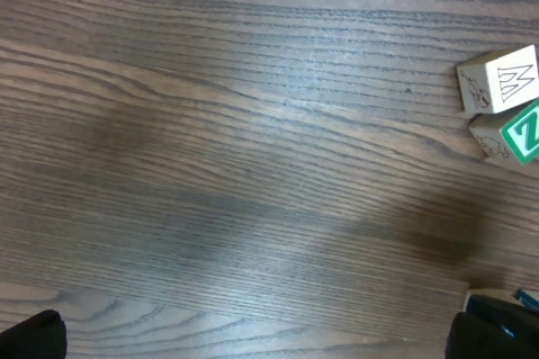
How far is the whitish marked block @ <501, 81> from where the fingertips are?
approx. 209 mm
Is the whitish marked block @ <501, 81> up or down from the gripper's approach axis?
up
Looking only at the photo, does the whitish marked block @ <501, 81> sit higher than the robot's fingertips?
yes
